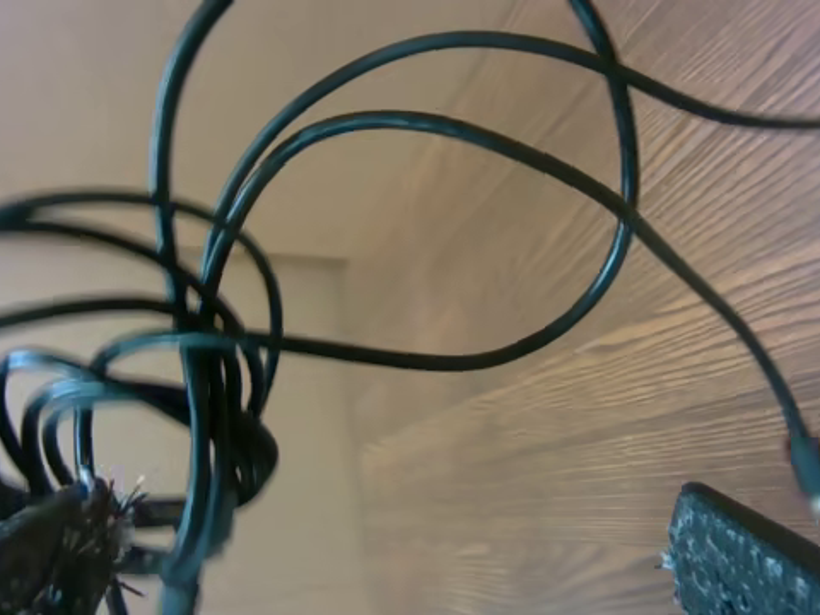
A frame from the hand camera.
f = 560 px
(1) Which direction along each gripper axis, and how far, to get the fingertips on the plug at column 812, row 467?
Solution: Right: 0.227 meters, down: 0.139 meters, forward: 0.171 meters.
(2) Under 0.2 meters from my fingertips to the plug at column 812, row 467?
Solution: No.
